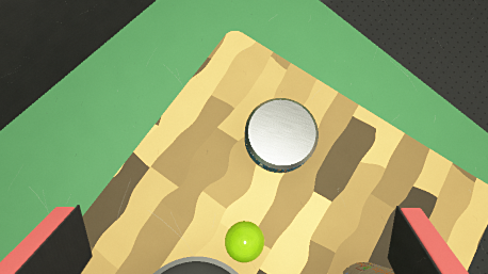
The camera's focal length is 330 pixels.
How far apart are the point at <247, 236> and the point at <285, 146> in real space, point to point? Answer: About 10.4 cm.
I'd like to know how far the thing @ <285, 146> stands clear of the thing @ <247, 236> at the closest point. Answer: About 6.2 cm.
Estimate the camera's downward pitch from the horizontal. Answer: About 75°.
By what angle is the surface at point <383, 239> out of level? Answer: About 0°.
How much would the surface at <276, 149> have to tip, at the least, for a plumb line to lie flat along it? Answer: About 90°.
